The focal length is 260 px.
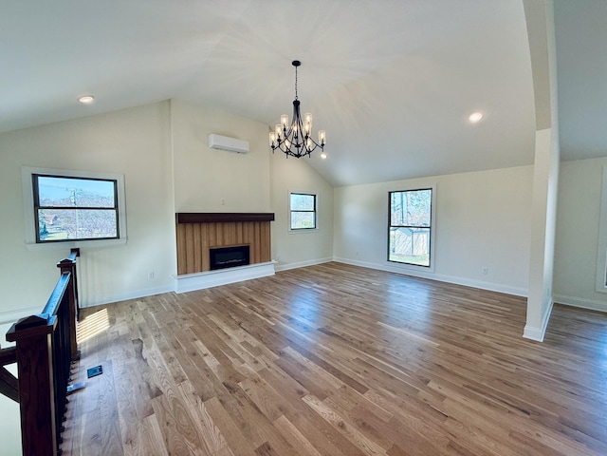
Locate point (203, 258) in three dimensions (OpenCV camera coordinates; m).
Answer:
(-1.96, 0.60, 5.02)

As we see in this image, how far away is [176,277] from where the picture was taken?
4656 millimetres

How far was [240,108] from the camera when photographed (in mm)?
4969

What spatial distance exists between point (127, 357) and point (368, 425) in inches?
92.9

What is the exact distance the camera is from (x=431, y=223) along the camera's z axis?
5.60 meters

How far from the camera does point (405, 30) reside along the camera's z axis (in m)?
2.74

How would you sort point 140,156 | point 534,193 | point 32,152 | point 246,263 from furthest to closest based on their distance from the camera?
point 246,263 > point 140,156 > point 32,152 > point 534,193

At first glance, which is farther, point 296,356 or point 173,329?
point 173,329

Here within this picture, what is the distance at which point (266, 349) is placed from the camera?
2719 millimetres

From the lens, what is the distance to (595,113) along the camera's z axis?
3092 millimetres

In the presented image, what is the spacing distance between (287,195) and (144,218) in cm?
323

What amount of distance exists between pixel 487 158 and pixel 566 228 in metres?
1.62

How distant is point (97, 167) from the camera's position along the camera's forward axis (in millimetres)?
3984

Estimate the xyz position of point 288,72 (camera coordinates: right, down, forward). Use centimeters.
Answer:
(-21, -219, 361)

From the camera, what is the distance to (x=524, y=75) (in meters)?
3.07

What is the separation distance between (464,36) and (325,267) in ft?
17.3

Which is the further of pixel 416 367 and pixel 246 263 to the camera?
pixel 246 263

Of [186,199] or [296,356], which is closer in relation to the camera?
[296,356]

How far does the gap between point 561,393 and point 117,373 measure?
3.74 meters

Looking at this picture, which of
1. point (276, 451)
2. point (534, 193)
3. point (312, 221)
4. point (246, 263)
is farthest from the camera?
point (312, 221)

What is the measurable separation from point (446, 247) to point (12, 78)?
652 centimetres

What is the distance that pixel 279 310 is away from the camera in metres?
3.81

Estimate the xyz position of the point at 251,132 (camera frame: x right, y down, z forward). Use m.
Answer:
(-1.13, -2.08, 5.59)
